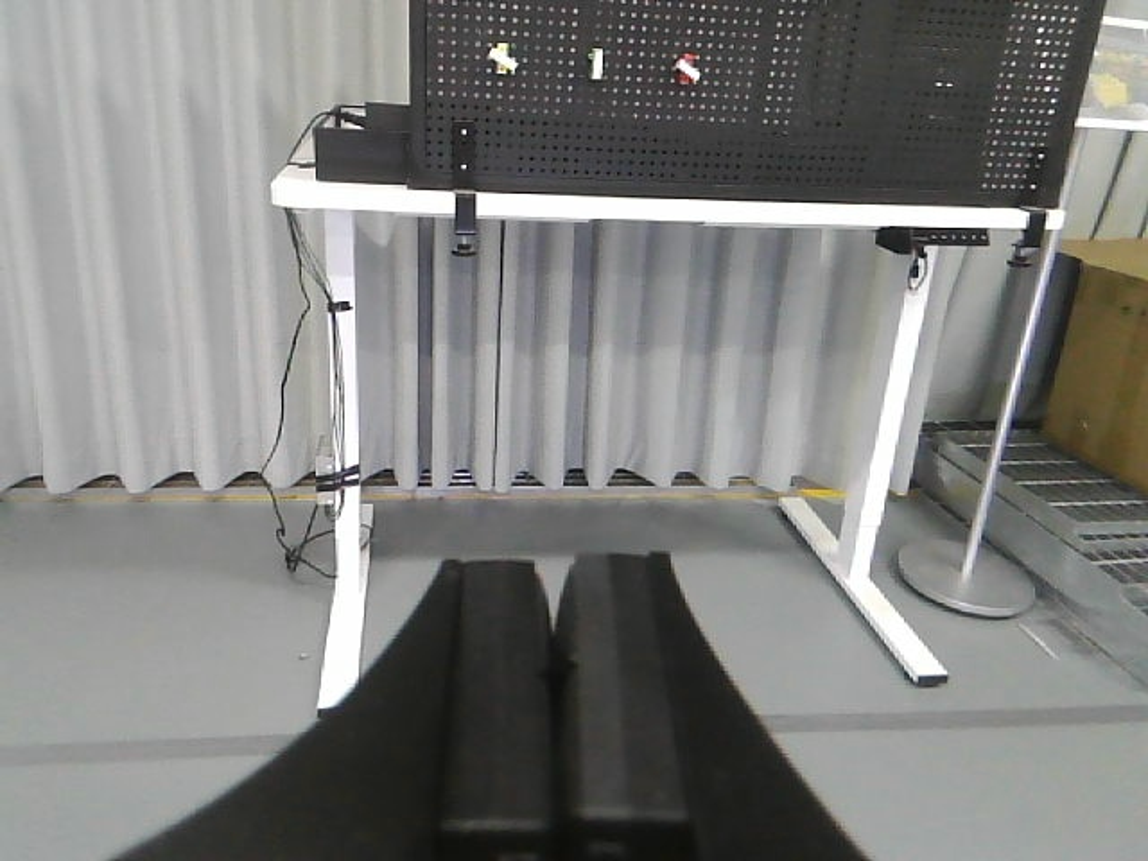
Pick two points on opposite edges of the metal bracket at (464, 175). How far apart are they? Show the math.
Real size: about 17.9 cm
Opposite edges: (464, 121), (464, 255)
Size in the image = 255 - 121 = 134 px
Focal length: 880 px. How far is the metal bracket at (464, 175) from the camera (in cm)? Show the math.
Depth = focal length * real size / size in the image = 880 * 17.9 / 134 = 117.6 cm
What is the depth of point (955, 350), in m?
2.383
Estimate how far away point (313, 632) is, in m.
1.622
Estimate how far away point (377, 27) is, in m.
1.795
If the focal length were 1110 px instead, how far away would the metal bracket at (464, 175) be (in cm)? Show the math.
Depth = focal length * real size / size in the image = 1110 * 17.9 / 134 = 148.3 cm
